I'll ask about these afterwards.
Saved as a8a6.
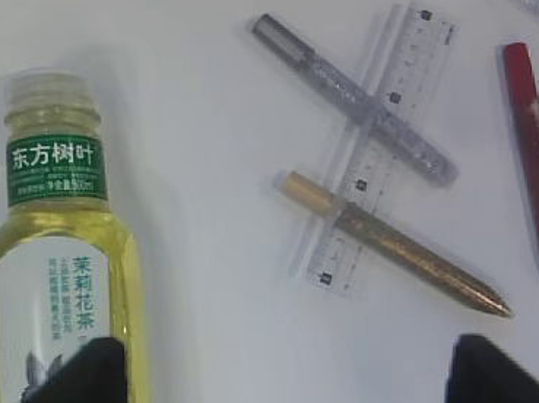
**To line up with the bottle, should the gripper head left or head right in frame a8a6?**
left

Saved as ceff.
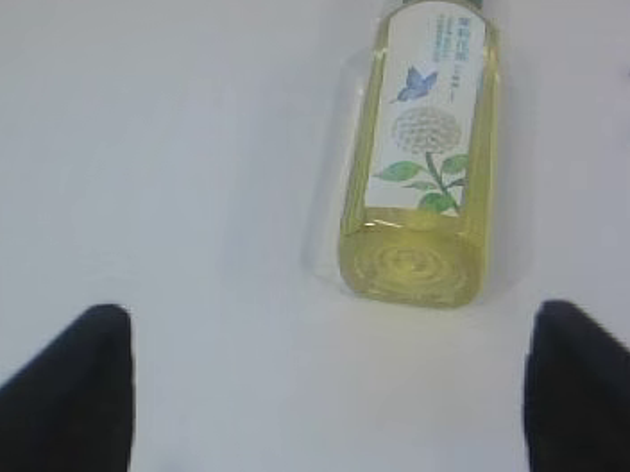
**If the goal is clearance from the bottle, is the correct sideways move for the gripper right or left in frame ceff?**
left

